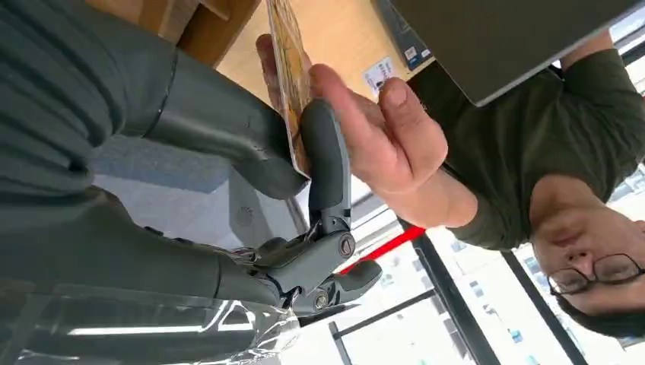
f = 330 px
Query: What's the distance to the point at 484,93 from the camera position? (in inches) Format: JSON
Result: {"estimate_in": 8.9}
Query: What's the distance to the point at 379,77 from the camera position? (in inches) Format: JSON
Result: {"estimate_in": 22.9}
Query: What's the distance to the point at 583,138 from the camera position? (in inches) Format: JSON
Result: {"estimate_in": 24.6}
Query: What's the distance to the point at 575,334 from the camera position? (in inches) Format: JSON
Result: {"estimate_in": 89.0}
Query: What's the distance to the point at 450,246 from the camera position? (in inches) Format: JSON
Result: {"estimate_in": 117.0}
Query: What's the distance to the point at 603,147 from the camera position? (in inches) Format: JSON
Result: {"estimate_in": 24.3}
